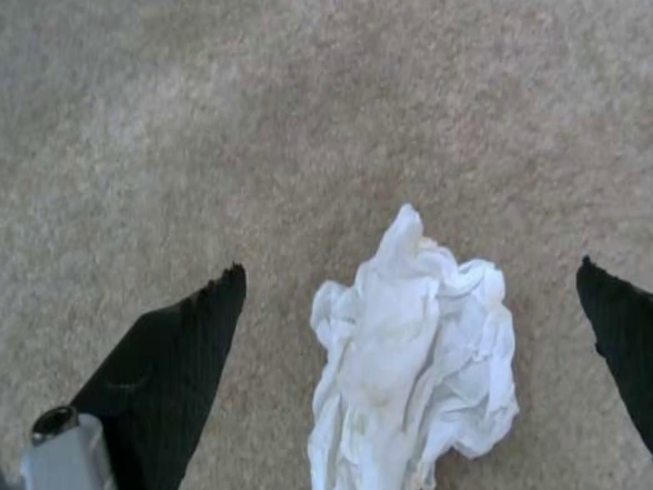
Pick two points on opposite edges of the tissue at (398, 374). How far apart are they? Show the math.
Real span ≈ 7.8 cm
Endpoints: (321, 374), (513, 376)
Span in pixels = √((513 − 321)² + (376 − 374)²) = 192 px
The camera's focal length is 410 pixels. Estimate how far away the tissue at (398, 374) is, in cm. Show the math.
Distance = focal length × real span ÷ span in pixels = 410 × 7.8 ÷ 192 = 16.7 cm
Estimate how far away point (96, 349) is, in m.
0.22
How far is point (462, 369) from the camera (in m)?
0.17
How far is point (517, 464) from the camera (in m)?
0.16
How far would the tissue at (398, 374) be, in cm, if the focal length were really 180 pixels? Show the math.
Distance = focal length × real span ÷ span in pixels = 180 × 7.8 ÷ 192 = 7.3 cm
